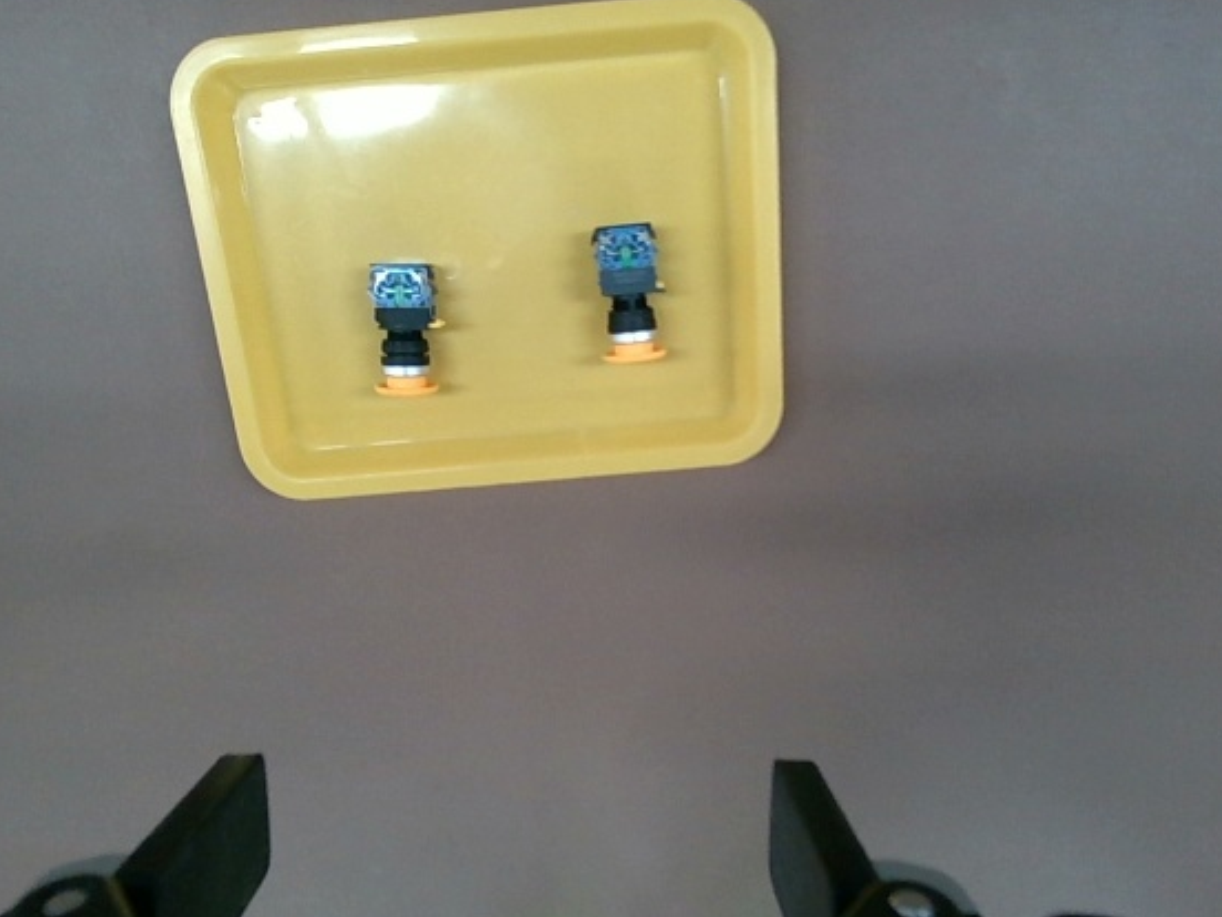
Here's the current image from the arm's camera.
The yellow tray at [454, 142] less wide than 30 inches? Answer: Yes
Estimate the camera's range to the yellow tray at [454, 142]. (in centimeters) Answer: Approximately 50.5 centimeters
